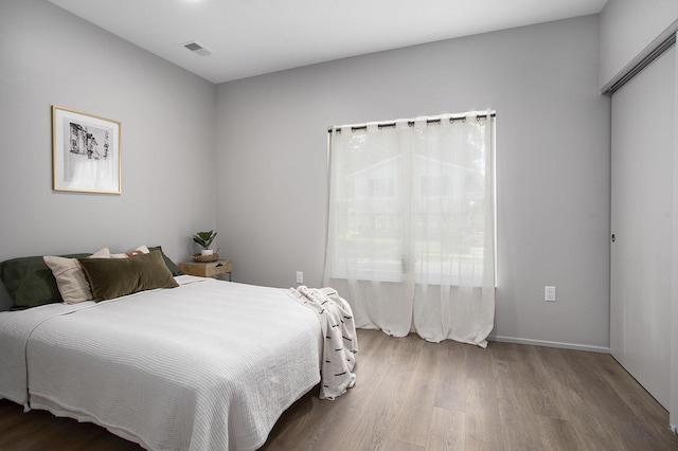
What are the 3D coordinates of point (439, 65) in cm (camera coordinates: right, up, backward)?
(94, 151, -327)

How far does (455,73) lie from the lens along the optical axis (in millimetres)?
3213

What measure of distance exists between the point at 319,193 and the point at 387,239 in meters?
0.91

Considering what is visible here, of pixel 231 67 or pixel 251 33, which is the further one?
pixel 231 67

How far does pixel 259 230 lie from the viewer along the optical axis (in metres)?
4.07

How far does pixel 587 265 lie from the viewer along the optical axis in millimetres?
2883

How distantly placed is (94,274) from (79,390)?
969 millimetres

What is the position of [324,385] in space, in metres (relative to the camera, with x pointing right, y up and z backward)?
(-0.09, -1.01, -2.19)

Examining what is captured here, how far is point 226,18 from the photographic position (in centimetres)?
287

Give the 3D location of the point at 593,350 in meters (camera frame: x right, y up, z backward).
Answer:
(2.11, -1.04, -2.87)

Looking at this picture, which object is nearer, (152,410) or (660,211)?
(152,410)

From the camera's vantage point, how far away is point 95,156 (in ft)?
9.70

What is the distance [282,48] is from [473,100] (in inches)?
74.0

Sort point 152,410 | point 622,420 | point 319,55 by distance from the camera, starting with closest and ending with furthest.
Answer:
point 152,410, point 622,420, point 319,55

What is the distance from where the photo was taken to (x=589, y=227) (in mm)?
2871

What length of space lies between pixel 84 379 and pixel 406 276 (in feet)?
8.33

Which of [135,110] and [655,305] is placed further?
[135,110]

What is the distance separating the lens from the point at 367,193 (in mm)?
3523

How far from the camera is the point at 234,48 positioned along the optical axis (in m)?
3.38

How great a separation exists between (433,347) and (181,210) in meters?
2.94

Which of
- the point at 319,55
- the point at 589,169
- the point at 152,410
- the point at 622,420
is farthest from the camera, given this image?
the point at 319,55

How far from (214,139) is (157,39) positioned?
1.27 m

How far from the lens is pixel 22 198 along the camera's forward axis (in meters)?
2.49
